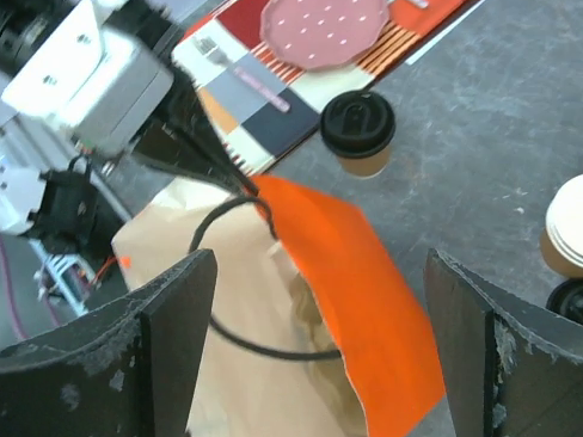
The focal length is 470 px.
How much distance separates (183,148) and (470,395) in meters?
0.21

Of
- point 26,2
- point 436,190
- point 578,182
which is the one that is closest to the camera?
point 26,2

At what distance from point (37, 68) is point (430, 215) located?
18.51 inches

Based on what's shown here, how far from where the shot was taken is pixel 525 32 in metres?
0.62

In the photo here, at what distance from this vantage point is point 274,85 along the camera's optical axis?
68.6 cm

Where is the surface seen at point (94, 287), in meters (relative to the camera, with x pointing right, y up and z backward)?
(-0.256, -0.089, -0.634)

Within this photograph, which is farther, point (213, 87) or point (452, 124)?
point (213, 87)

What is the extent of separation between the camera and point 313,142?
2.099 feet

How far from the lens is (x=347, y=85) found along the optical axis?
655mm

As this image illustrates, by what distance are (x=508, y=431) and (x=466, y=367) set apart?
0.02 meters

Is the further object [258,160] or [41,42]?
[258,160]

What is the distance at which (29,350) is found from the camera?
78 mm

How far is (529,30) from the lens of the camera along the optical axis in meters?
0.62

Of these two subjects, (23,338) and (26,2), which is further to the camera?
(23,338)

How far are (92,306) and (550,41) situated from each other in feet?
2.33

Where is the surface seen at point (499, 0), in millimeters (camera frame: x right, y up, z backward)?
(308, 322, -650)

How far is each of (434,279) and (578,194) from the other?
36.6 centimetres

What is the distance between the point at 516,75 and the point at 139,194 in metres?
0.55

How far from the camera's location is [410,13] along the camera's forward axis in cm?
67.3

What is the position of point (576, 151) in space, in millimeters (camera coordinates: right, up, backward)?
(352, 83, -547)

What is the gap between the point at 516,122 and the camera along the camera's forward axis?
579 millimetres

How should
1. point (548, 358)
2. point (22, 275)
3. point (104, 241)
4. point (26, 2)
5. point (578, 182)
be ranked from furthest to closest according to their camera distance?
point (22, 275), point (104, 241), point (578, 182), point (26, 2), point (548, 358)

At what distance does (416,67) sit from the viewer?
2.111 ft
